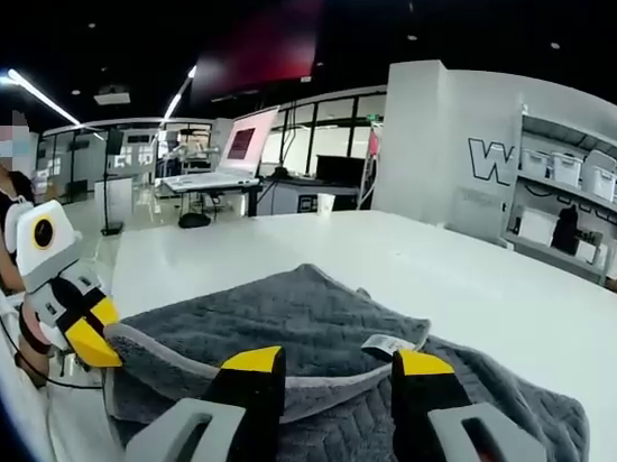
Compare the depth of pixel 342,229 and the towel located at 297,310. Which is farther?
Of the two, pixel 342,229 and the towel located at 297,310, the farther is pixel 342,229.

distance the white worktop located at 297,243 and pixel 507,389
The Euclidean distance from the white worktop located at 297,243 to pixel 507,389 measures 49.5 cm.

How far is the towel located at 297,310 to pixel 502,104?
From the towel located at 297,310 to pixel 502,104 it is 297.7 cm.

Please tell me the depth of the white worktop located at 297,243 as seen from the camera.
The white worktop located at 297,243 has a depth from the camera of 55.5 cm.

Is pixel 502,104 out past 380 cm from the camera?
no

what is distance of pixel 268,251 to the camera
The distance between the camera and pixel 268,251 comes out to 48.7 cm.

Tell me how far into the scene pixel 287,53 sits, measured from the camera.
The distance from the camera to pixel 287,53 is 54.9 cm.

